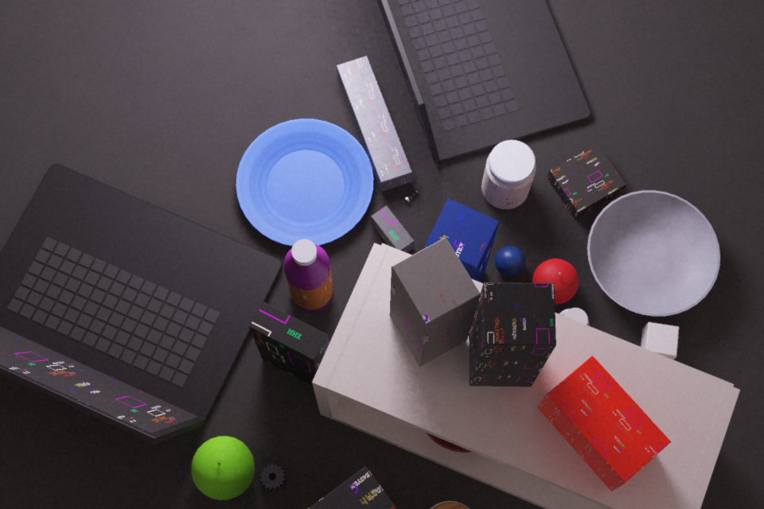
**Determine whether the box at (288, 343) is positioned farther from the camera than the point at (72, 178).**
No

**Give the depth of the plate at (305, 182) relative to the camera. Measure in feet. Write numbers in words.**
Five feet

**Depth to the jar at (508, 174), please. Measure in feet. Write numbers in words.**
Five feet

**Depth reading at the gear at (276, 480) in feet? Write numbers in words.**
Five feet

